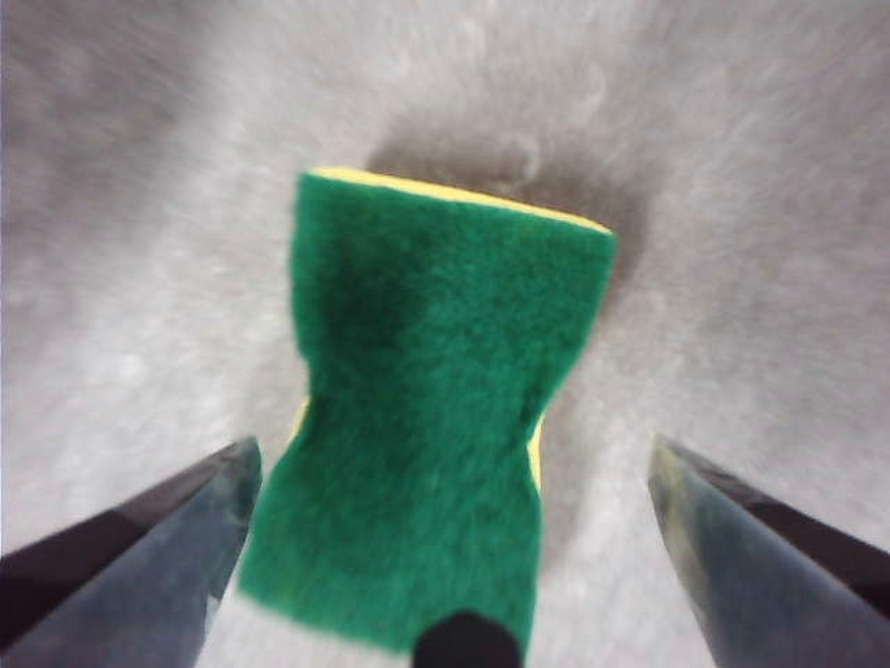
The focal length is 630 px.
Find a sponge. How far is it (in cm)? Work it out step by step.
Position in the image: (433, 419)
Edges: (363, 643), (462, 190)
Apparent size = sqrt((462 - 363)^2 + (643 - 190)^2) = 464 px
Physical size: about 9.9 cm
Depth = focal length * physical size / apparent size = 630 * 9.9 / 464 = 13.4 cm
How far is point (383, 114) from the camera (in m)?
0.157
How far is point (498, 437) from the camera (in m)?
0.134
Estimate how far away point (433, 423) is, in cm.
13.1
